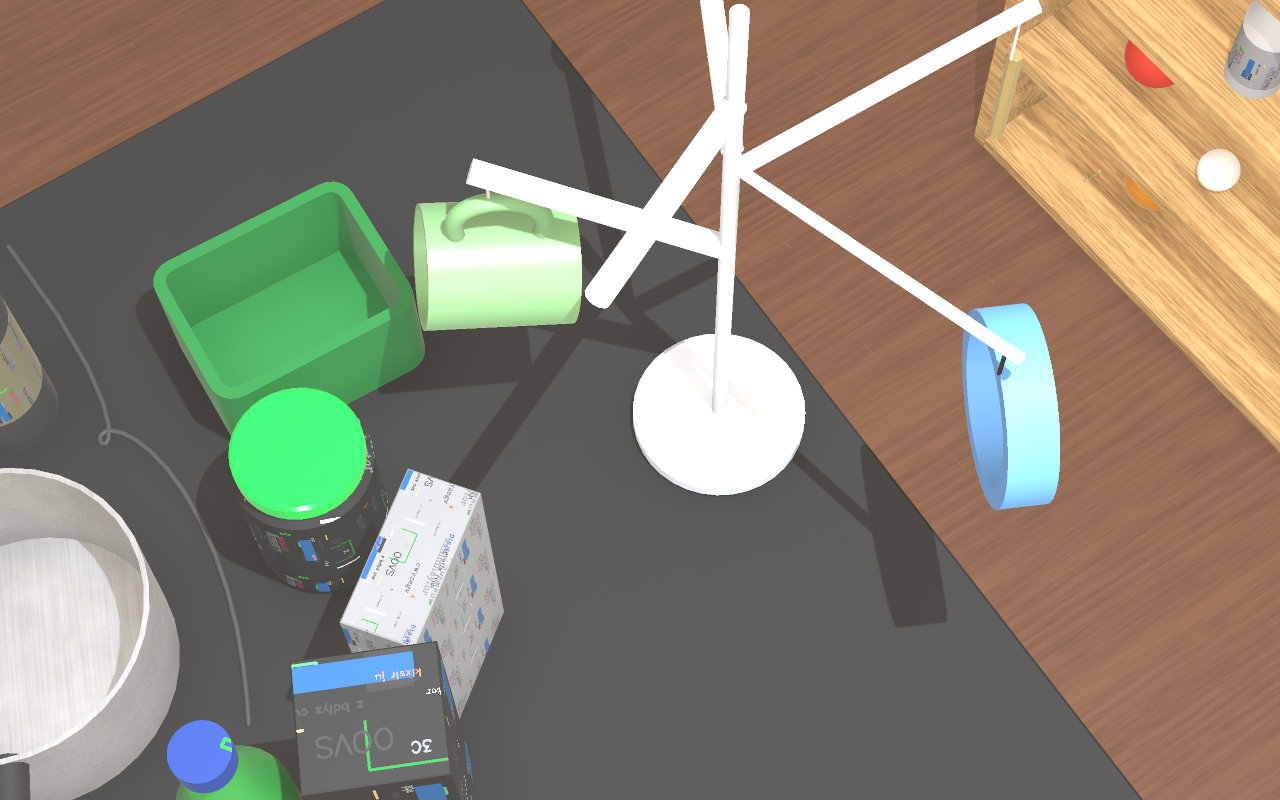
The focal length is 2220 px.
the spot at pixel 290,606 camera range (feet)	4.2
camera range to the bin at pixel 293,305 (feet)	4.5
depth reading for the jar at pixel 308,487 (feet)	3.9
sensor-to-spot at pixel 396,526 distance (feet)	3.7
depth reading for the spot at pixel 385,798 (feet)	3.5
